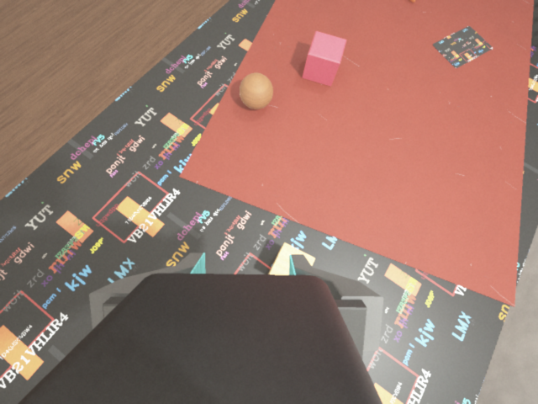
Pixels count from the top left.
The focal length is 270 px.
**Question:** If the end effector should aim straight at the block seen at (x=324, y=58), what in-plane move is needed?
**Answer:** Go 8.3 cm right and 18.2 cm up.

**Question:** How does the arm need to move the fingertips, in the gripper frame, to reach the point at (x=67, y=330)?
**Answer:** Shift 18.4 cm left, 10.7 cm down and 10.0 cm forward.

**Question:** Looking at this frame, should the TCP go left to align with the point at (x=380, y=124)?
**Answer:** nope

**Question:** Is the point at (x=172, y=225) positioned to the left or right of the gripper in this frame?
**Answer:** Left, as far as I can tell.

